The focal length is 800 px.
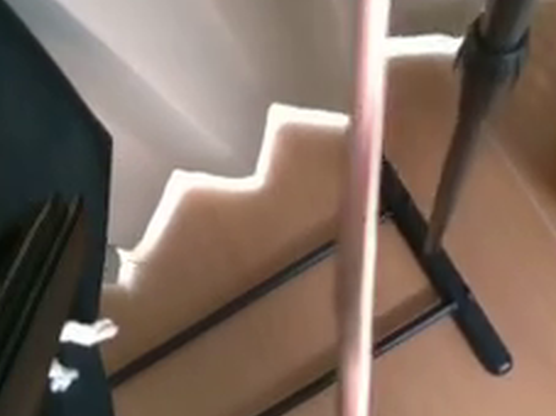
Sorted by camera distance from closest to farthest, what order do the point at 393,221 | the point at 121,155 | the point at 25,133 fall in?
the point at 25,133, the point at 121,155, the point at 393,221

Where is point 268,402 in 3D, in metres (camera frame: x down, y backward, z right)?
(0.289, -1.178, -0.014)

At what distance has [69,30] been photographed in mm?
643

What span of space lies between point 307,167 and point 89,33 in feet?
2.07

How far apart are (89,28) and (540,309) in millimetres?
788

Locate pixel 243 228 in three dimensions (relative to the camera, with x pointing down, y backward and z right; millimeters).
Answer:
(33, -1241, -52)

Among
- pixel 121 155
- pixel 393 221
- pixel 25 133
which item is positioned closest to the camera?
pixel 25 133

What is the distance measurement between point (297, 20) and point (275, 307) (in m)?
0.48

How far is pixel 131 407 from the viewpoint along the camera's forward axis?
1205mm

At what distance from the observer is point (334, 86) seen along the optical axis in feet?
3.59

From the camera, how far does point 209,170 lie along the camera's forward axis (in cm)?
118.3

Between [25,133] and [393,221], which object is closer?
[25,133]

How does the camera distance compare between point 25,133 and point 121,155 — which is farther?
point 121,155

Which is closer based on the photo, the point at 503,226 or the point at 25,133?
the point at 25,133

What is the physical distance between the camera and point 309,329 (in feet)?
3.91

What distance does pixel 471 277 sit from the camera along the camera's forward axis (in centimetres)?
117.4

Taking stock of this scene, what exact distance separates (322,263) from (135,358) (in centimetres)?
31.8

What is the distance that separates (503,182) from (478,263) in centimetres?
12.8

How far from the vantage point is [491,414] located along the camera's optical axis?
1.13 m

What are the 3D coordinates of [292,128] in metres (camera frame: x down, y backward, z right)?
(-0.123, -1.258, 0.024)

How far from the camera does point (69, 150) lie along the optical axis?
464mm

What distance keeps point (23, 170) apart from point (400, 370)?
0.84m

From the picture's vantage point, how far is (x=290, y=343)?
119.3 centimetres
